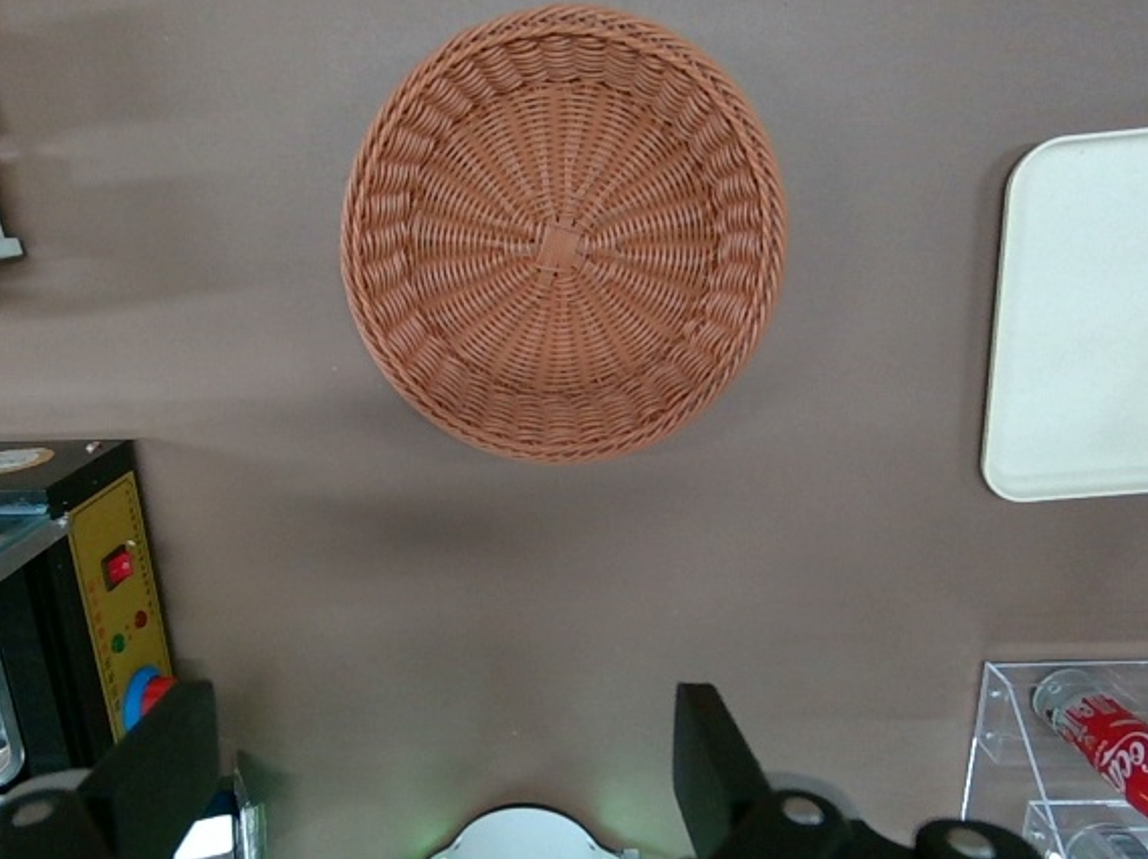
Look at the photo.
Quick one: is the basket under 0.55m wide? yes
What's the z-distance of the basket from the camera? 0.549m
